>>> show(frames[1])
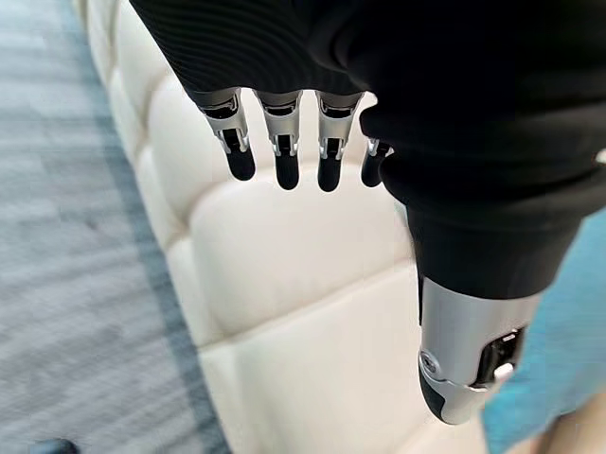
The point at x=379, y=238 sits 37.1 cm from the camera.
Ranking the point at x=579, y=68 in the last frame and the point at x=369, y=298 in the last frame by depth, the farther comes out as the point at x=369, y=298 in the last frame.
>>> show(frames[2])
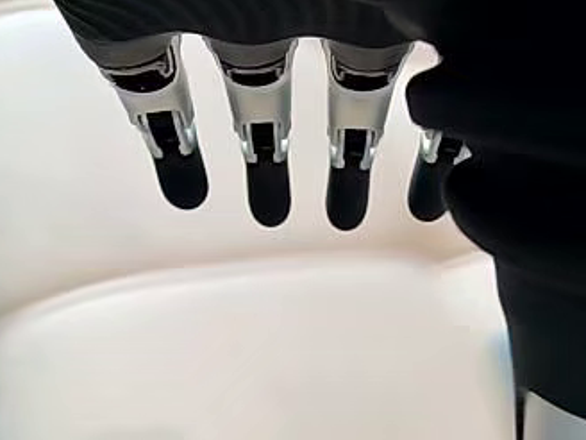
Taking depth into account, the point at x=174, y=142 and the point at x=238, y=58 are 3.7 cm apart.
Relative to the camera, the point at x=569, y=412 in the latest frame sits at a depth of 6.0 cm.
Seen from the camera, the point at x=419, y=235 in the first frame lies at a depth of 6.3 cm.
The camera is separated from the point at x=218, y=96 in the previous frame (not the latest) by 10.5 cm.
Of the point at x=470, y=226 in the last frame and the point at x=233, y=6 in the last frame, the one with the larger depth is the point at x=233, y=6 in the last frame.
